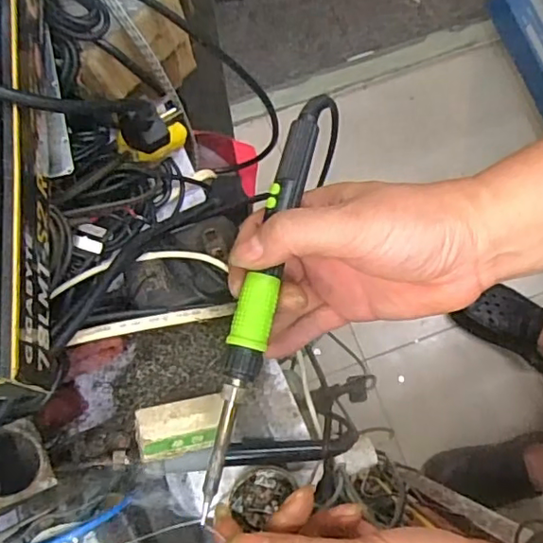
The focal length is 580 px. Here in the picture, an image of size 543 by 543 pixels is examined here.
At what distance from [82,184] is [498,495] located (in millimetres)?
967

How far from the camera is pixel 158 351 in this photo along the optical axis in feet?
1.215

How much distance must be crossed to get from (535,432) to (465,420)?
126mm

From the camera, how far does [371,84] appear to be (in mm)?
1348

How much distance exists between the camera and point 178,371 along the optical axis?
0.367m

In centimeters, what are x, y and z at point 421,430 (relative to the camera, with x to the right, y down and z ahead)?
(29.1, 31.0, 113.0)

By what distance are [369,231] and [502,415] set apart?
98.3 cm

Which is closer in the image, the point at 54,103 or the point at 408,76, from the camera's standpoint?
the point at 54,103

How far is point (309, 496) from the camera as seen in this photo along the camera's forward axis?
0.302m

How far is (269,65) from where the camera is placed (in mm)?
1515

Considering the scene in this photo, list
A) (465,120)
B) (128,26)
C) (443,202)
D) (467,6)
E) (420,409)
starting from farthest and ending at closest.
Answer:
(467,6) → (465,120) → (420,409) → (128,26) → (443,202)

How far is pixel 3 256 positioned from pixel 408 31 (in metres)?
1.535

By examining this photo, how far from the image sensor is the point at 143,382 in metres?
0.365

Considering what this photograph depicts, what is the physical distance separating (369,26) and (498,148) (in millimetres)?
513

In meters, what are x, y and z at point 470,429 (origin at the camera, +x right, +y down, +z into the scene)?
(0.388, 0.307, 1.132)

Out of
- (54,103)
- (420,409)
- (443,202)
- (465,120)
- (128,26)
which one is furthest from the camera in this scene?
(465,120)

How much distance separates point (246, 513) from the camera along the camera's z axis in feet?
1.172

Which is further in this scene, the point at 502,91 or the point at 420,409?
the point at 502,91

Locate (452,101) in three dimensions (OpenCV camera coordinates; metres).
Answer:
(0.420, -0.394, 1.348)

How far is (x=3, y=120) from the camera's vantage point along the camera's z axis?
24.5 cm

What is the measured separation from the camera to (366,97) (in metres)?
1.344

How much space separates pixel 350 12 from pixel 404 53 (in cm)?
30.0
